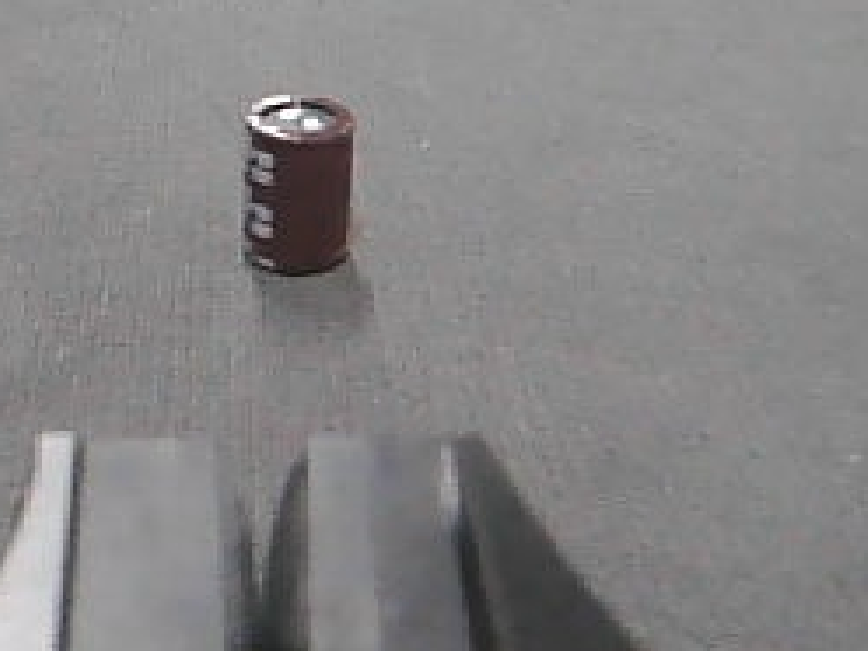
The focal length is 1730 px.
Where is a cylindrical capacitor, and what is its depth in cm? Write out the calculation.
Pixel: (299, 134)
Edge pixels: (301, 96), (301, 271)
Apparent span = 271 − 96 = 175 px
Physical span ≈ 4.9 cm
Depth = focal length × physical span ÷ apparent span = 1730 × 4.9 ÷ 175 = 48.4 cm
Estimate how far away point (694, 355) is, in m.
0.44
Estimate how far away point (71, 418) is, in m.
0.41
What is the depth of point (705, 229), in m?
0.51
